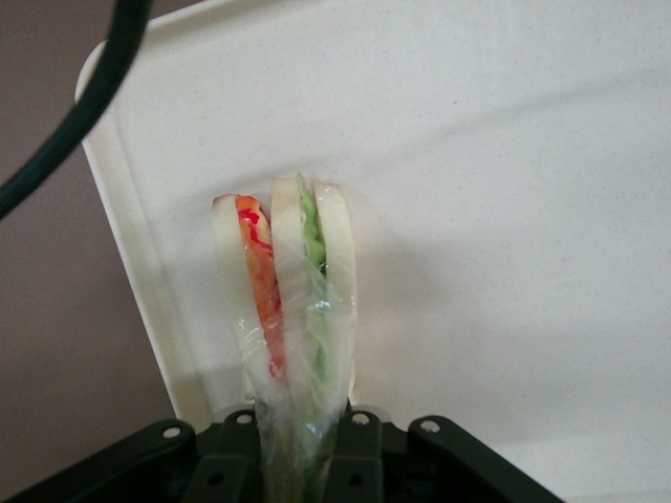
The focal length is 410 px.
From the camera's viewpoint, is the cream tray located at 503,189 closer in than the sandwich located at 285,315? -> nope
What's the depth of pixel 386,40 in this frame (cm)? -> approx. 16.0cm
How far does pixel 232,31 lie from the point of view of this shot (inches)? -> approx. 6.6in
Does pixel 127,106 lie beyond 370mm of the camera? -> nope
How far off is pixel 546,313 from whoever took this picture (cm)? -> approx. 17.3cm
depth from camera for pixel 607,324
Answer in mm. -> approx. 170mm
